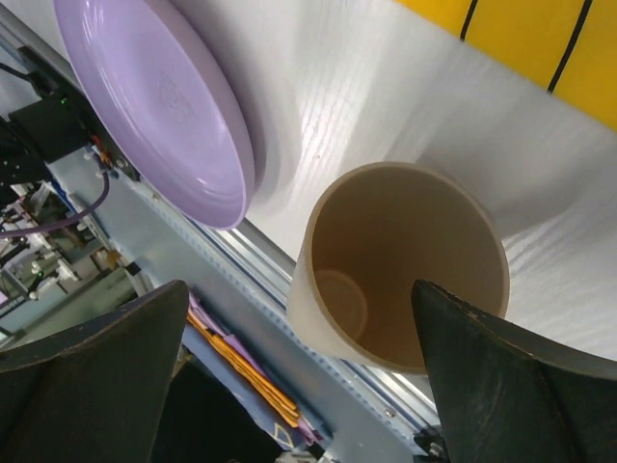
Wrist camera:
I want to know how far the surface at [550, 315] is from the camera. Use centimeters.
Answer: It's roughly 17.7 centimeters from the lens.
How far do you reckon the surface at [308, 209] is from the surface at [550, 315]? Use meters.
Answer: About 0.152 meters.
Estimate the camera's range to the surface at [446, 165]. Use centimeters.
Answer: The depth is 16.4 centimeters.
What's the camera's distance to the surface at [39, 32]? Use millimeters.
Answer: It's roughly 385 millimeters from the lens.
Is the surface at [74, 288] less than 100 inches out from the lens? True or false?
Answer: False
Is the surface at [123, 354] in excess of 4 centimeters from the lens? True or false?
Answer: True
